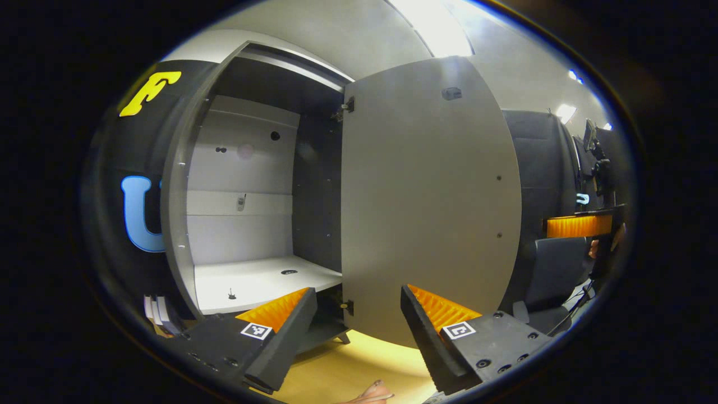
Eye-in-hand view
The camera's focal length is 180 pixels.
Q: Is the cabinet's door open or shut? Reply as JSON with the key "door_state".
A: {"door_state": "open"}
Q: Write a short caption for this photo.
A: Robot gripper facing a grey cabinet
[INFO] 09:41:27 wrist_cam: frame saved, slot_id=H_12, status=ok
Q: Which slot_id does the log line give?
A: H_12
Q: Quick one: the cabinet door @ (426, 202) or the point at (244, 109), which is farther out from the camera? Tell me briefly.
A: It's the point at (244, 109).
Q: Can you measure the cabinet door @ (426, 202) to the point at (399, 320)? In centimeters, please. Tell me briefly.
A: roughly 29.7 cm
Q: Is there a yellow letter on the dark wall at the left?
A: Yes, there is
